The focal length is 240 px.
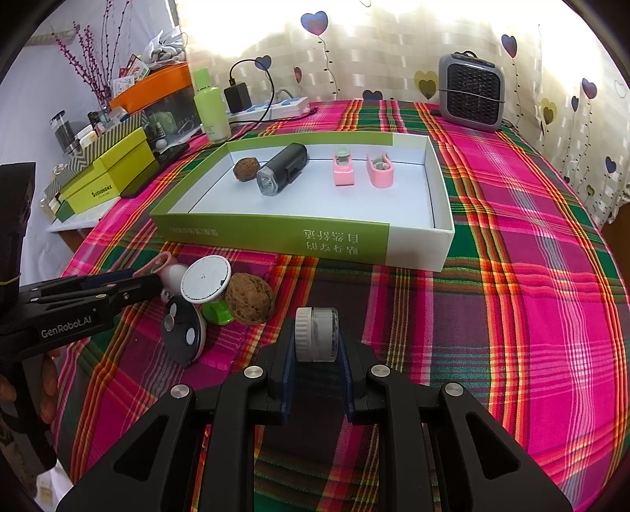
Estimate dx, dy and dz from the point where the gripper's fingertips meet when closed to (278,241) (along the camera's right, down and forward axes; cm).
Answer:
(-2.4, -5.2, 3.2)

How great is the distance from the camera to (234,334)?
5.44 inches

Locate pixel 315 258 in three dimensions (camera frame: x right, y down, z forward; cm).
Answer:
(0.1, -0.4, 16.4)

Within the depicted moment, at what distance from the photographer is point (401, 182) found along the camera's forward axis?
8.16 inches

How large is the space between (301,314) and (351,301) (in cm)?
4.0

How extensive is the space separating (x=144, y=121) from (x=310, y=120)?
16.67 inches

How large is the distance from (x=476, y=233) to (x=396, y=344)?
111 mm

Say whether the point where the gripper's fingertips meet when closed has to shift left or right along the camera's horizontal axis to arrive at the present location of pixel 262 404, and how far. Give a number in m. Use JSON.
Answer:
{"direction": "left", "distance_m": 0.018}

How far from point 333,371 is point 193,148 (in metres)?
0.484

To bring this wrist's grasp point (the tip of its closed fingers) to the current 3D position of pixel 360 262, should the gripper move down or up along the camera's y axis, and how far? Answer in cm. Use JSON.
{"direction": "up", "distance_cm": 3.7}

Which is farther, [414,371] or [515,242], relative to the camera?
[515,242]

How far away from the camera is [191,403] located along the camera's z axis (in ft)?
0.202

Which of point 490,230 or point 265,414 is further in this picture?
point 490,230

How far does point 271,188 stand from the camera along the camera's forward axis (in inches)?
8.53

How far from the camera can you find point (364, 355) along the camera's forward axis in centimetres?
9.0

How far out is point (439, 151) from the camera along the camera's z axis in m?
0.247

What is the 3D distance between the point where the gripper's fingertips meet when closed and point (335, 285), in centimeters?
3.4

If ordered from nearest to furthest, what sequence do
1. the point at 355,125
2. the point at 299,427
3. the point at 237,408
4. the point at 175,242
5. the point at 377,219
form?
1. the point at 237,408
2. the point at 299,427
3. the point at 377,219
4. the point at 175,242
5. the point at 355,125

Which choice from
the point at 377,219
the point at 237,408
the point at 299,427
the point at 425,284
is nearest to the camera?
the point at 237,408

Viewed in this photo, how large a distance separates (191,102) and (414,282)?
0.715 meters

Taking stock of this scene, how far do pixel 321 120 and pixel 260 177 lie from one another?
243mm

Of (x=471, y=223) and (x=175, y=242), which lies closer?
(x=471, y=223)

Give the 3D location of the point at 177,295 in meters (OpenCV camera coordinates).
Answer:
(-0.086, 0.020, 0.136)

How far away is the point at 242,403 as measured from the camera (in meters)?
0.063

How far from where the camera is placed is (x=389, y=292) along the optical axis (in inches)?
5.50

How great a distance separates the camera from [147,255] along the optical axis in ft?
0.680

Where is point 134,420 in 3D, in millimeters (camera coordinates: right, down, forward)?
(-119, 104, 102)
